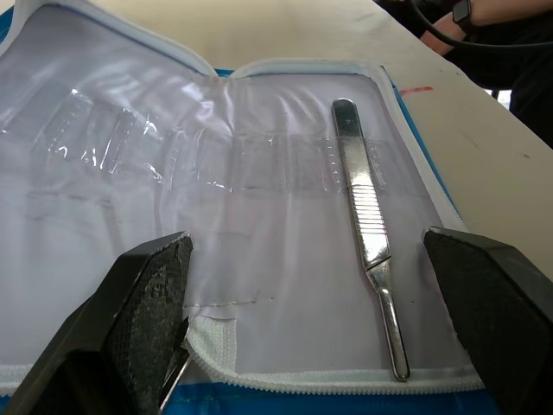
Operator: In this picture, how far from the camera is the surface at x=388, y=26, in millimeters? A rough figure will do. Tell me briefly.
Robot: The surface at x=388, y=26 sits 267 millimeters from the camera.
Operator: what's the real distance the surface at x=353, y=162 to the surface at x=473, y=137
Use millimeters. A rough figure will do. Use a full sentence.
Robot: The real-world distance between the surface at x=353, y=162 and the surface at x=473, y=137 is approximately 70 millimeters.
Operator: How far from the camera would you say the surface at x=269, y=369 is, in millimeters? A rough figure will do. Use a full sentence.
Robot: The camera's distance to the surface at x=269, y=369 comes out to 82 millimeters.
